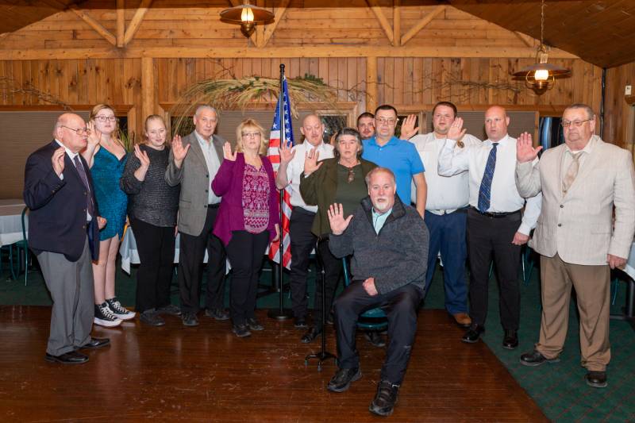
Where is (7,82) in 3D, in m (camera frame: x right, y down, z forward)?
(-4.95, -2.05, 8.51)

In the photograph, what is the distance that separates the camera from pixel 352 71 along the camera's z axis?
27.2 feet

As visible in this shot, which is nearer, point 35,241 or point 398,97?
point 35,241

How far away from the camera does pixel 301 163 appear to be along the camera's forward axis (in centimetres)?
418

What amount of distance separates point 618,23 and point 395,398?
577 cm

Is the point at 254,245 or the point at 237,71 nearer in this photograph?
the point at 254,245

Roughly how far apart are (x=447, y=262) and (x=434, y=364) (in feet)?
3.26

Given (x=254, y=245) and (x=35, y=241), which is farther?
(x=254, y=245)

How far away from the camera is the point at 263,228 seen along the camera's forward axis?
389 centimetres

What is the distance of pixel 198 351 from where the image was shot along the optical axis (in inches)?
144

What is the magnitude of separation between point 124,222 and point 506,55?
6454mm

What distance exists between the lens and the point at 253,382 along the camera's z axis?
3174 millimetres

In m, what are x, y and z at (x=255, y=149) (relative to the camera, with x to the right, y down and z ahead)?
(-0.45, -0.45, 3.87)

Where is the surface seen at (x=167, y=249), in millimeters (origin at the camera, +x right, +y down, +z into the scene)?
(-1173, 297, 4156)

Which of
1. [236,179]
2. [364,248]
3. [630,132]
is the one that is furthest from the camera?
[630,132]

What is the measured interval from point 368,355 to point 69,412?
6.06ft

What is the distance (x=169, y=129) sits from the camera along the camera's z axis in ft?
27.8

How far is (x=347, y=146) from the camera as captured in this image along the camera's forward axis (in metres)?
3.52

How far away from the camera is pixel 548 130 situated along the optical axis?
9.37 metres

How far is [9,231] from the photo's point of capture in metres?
5.72

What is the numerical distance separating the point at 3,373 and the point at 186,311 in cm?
129

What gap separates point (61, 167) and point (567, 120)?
9.97 feet

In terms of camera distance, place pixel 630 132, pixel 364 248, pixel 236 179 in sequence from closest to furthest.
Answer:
pixel 364 248 → pixel 236 179 → pixel 630 132
